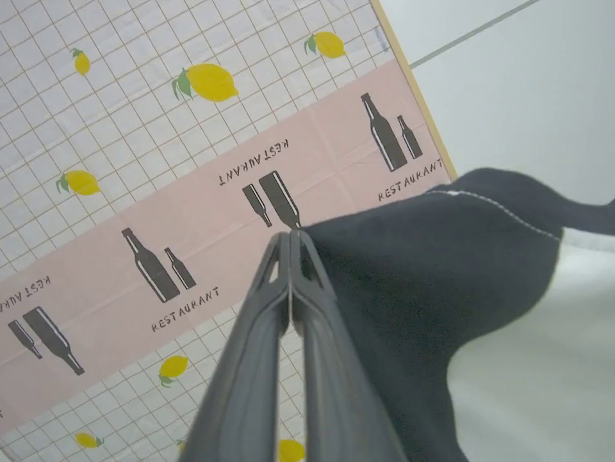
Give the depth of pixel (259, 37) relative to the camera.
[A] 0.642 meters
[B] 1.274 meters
A
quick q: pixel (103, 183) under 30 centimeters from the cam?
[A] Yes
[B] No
B
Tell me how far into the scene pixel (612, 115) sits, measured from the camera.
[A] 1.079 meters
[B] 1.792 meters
A
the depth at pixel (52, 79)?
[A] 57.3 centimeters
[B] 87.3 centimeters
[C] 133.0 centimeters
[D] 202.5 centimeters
A
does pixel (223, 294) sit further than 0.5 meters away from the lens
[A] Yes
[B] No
A
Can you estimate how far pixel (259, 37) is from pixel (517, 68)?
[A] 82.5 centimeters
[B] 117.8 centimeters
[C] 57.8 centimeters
A
